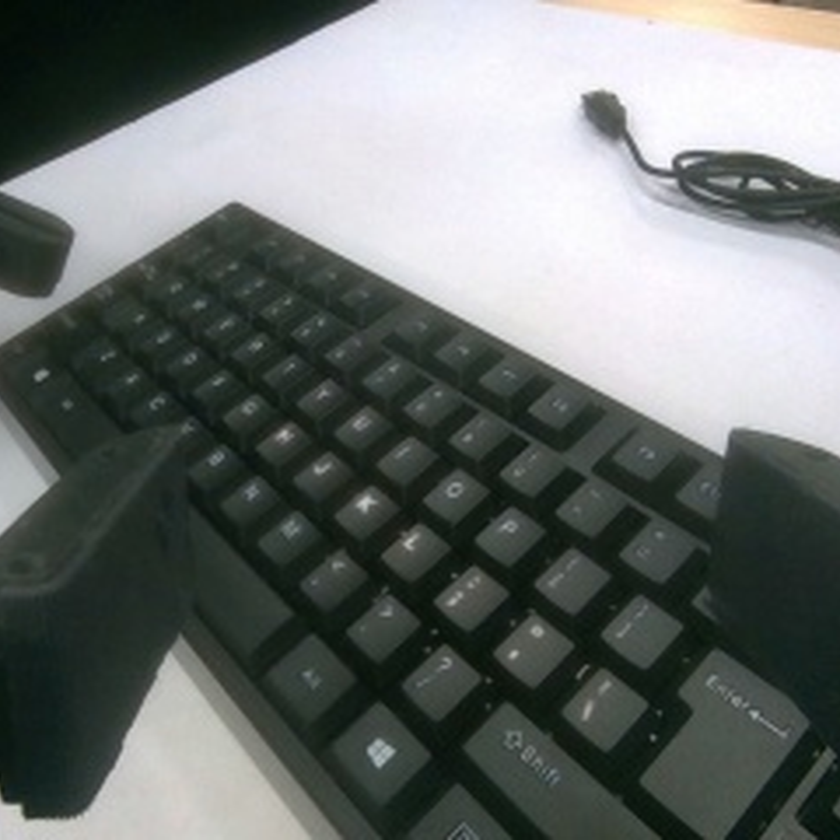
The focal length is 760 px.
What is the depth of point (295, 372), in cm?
24.3
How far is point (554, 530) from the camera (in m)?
0.189
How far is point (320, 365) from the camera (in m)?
0.248
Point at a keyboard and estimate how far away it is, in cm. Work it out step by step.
Location: (460, 645)
Edge pixels: (274, 747), (674, 434)
Size in the image = sqrt((674 - 274)^2 + (747 - 434)^2) = 508 px
Real size ≈ 12.5 cm
Distance from the camera = focal length * real size / size in the image = 760 * 12.5 / 508 = 18.7 cm
